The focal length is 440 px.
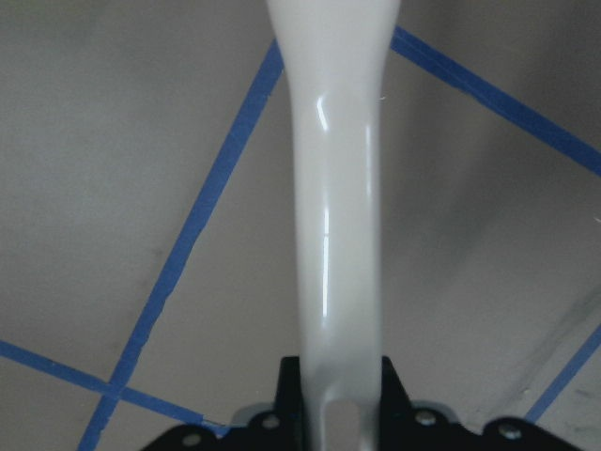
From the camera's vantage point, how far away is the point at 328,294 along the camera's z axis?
120 mm

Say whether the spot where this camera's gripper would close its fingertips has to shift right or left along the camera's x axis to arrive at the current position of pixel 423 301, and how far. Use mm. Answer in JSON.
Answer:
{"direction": "right", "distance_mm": 57}

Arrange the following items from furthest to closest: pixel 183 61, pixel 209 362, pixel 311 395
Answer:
pixel 209 362 → pixel 183 61 → pixel 311 395

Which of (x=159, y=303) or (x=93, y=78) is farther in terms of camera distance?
(x=159, y=303)

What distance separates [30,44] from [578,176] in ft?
0.899

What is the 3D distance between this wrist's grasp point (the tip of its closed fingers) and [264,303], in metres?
0.089

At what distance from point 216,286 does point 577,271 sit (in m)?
0.203

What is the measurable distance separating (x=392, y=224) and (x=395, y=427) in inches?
5.16

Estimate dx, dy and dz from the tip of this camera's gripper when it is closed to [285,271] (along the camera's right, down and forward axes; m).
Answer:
(-0.021, -0.034, 0.076)

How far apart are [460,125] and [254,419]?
17.0 cm

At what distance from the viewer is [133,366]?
0.250 m

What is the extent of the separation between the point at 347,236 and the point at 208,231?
0.124m

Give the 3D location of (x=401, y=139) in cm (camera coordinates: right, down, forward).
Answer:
(5.0, -4.4, 21.6)

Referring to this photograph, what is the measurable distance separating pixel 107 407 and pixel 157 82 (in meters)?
0.189

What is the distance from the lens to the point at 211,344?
24.8 cm

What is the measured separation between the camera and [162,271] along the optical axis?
232mm

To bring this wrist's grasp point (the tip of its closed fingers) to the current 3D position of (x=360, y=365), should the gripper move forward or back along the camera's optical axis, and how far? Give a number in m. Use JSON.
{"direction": "back", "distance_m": 0.038}

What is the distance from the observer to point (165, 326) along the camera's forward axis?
0.242 meters

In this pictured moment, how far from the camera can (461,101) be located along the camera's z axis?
212 millimetres

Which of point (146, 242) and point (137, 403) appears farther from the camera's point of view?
point (137, 403)

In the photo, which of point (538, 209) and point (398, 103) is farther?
point (538, 209)

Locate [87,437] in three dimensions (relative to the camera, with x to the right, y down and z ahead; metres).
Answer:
(-0.130, 0.128, 0.264)

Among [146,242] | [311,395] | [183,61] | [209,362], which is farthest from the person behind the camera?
[209,362]

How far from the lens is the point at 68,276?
0.230 metres

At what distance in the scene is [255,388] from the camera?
26.0 centimetres

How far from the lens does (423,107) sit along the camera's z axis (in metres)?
0.212

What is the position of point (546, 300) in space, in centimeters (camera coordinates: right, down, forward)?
(14.1, 4.2, 25.2)
